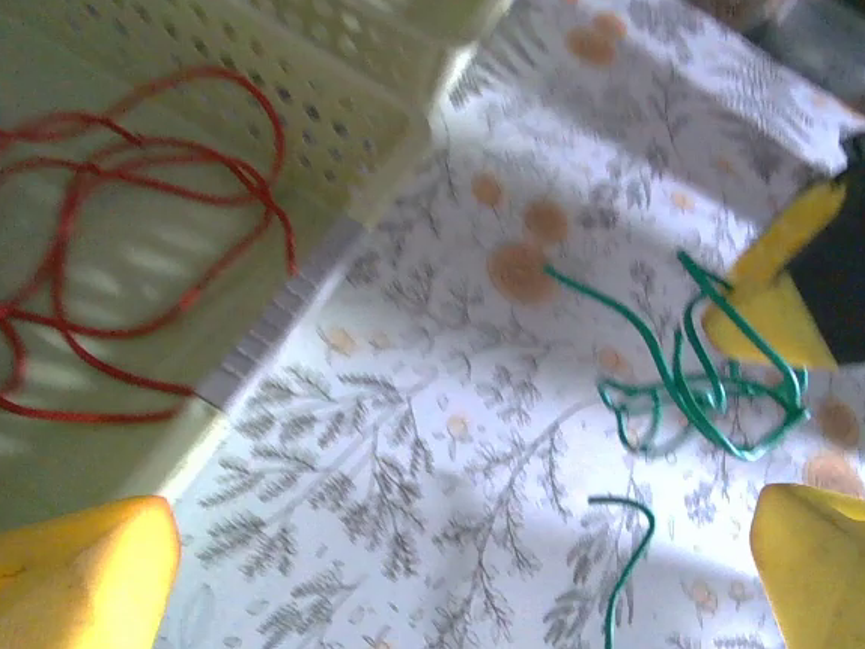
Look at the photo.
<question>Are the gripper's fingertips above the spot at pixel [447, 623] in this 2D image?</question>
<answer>yes</answer>
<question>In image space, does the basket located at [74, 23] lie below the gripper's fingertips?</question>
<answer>no</answer>
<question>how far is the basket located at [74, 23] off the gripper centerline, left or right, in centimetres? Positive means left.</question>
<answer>18.9</answer>
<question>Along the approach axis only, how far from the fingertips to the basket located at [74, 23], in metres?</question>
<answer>0.249</answer>
